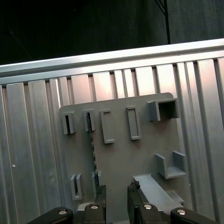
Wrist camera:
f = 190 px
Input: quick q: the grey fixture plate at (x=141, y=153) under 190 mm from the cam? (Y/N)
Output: N
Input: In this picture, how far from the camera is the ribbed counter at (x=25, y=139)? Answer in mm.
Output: 324 mm
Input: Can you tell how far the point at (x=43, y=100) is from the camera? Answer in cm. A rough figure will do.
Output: 33 cm
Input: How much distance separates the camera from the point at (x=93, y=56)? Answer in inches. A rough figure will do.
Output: 13 in
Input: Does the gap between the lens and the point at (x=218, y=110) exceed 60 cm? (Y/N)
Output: N
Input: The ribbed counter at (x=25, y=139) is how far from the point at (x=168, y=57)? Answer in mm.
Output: 303 mm
